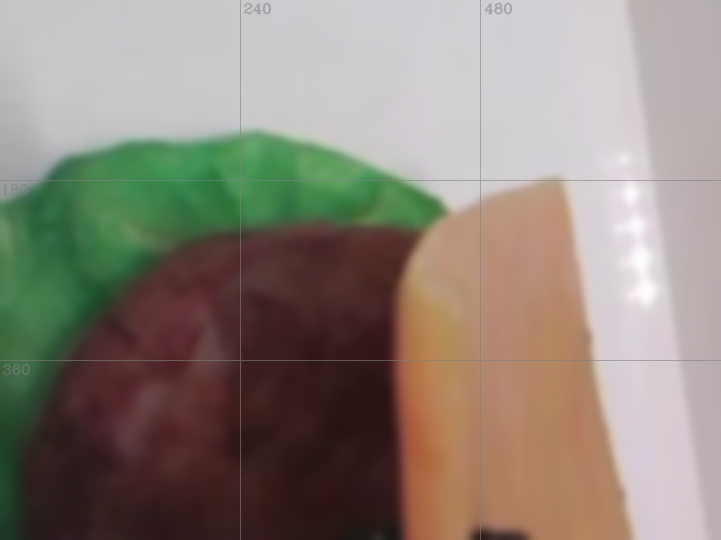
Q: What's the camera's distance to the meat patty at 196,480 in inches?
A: 5.5
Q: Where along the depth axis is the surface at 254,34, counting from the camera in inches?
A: 7.7
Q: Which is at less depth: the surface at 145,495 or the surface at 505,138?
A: surface at 145,495
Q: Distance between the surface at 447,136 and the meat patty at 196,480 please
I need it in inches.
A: 3.9
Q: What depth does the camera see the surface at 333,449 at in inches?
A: 5.8
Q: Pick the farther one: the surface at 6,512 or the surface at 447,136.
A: surface at 447,136
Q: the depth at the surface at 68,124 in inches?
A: 7.1
